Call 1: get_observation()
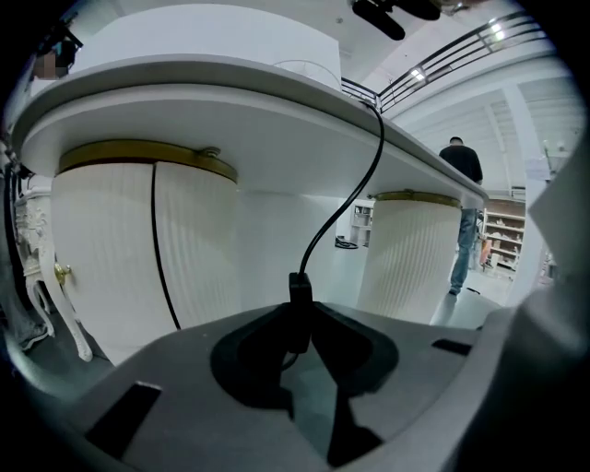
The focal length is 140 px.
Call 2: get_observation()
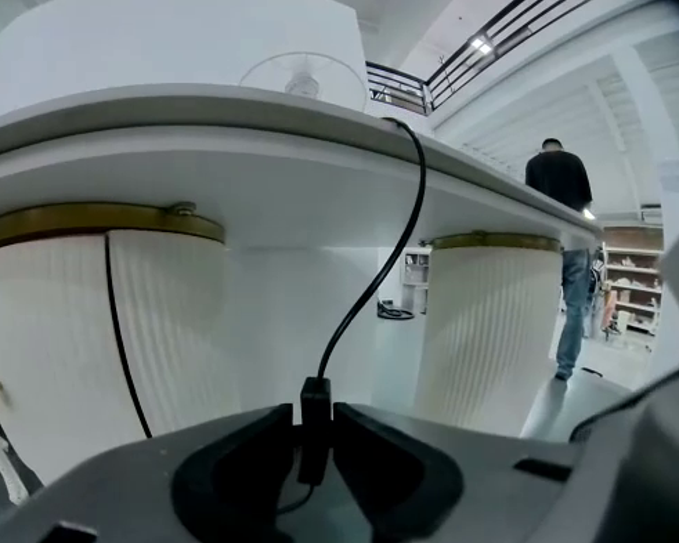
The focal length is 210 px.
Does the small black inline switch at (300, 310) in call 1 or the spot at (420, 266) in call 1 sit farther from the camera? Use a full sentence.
Of the small black inline switch at (300, 310) in call 1 and the spot at (420, 266) in call 1, the camera is farther from the spot at (420, 266) in call 1.
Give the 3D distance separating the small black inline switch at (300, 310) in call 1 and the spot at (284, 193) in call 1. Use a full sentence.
From the small black inline switch at (300, 310) in call 1 to the spot at (284, 193) in call 1 it is 53.3 cm.
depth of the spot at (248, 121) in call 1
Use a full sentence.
The spot at (248, 121) in call 1 lies at roughly 9.2 cm from the camera.
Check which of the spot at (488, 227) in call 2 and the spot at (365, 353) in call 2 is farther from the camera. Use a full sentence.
Looking at the spot at (488, 227) in call 2 and the spot at (365, 353) in call 2, the one further back is the spot at (365, 353) in call 2.
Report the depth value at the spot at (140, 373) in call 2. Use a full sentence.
From where the picture was taken, the spot at (140, 373) in call 2 is about 11.6 cm away.
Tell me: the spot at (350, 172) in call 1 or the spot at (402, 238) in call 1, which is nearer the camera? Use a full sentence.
Comparing how far the spot at (350, 172) in call 1 and the spot at (402, 238) in call 1 are from the camera, the nearer is the spot at (350, 172) in call 1.
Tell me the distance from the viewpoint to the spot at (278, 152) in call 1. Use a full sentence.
The distance from the camera to the spot at (278, 152) in call 1 is 16.3 cm.
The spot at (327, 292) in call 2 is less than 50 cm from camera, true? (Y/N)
N
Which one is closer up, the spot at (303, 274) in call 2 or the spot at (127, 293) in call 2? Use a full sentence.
The nearer to the camera, of the spot at (303, 274) in call 2 and the spot at (127, 293) in call 2, is the spot at (127, 293) in call 2.
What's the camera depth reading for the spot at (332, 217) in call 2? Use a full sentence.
In camera coordinates, the spot at (332, 217) in call 2 has a depth of 26.2 cm.
